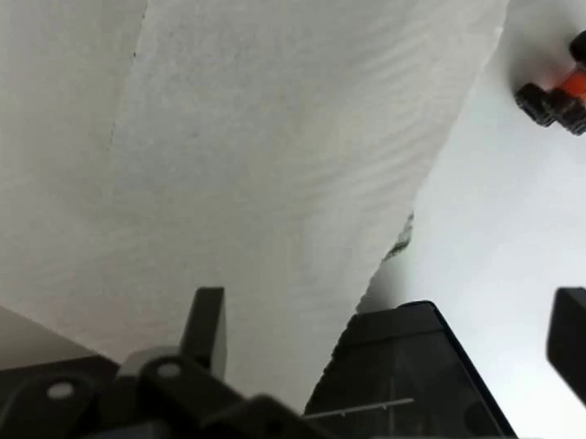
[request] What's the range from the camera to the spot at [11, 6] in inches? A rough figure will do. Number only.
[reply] 12
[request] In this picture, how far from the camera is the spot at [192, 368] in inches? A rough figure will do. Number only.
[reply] 5
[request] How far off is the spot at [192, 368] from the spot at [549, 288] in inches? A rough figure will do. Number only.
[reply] 15
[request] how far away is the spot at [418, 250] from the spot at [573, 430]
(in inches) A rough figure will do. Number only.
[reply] 9
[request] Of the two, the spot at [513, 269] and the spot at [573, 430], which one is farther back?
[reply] spot at [573, 430]
